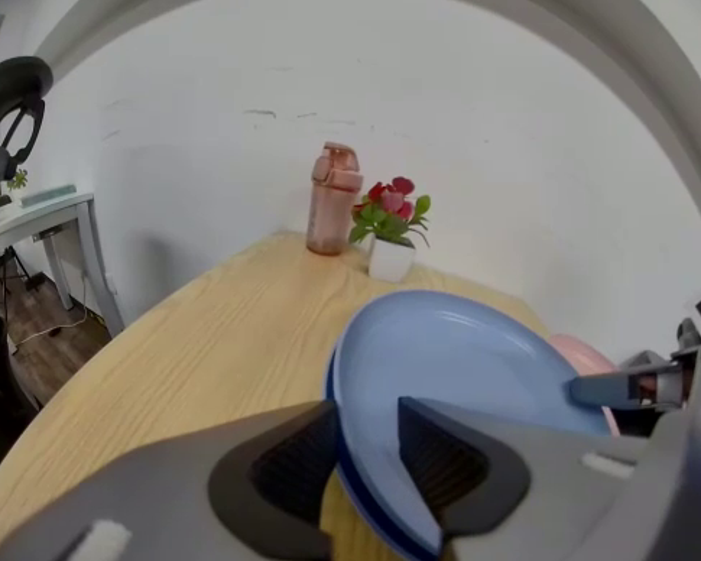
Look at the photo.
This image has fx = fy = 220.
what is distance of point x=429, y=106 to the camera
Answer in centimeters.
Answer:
33.5 centimeters from the camera.
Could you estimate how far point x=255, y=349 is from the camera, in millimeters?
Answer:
The camera is 175 millimeters from point x=255, y=349.
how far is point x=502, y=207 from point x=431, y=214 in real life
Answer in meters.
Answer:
About 0.153 meters.
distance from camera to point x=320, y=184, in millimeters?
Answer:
Looks like 323 millimeters.
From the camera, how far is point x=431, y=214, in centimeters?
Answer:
41.6 centimeters.
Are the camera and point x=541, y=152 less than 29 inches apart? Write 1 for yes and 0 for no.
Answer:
1
